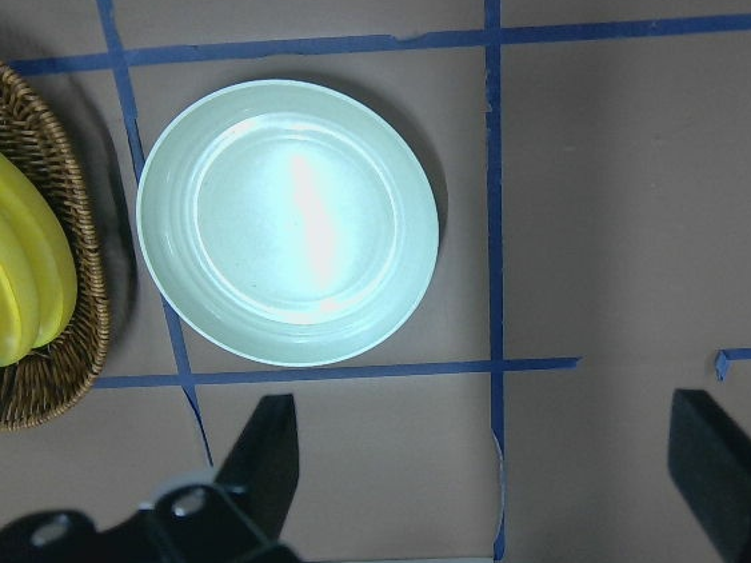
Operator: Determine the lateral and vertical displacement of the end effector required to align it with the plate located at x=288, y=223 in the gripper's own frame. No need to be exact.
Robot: 119 mm to the left, 5 mm up
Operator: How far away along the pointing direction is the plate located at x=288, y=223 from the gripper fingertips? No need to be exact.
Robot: 272 mm
